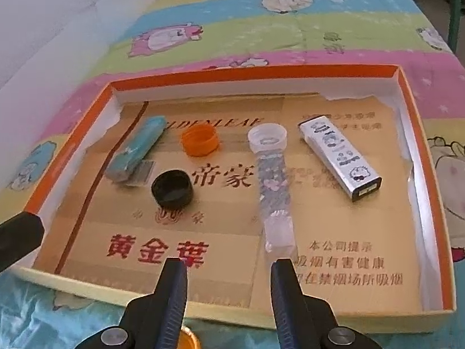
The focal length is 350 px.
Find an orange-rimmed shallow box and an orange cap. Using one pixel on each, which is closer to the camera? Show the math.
Orange-rimmed shallow box: pixel (375, 256), depth ≈ 20.4 cm
Orange cap: pixel (197, 140), depth ≈ 29.7 cm
Depths: 20.4 < 29.7
Closer: orange-rimmed shallow box
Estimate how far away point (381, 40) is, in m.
0.39
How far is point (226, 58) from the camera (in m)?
0.41
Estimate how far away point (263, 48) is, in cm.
41.6
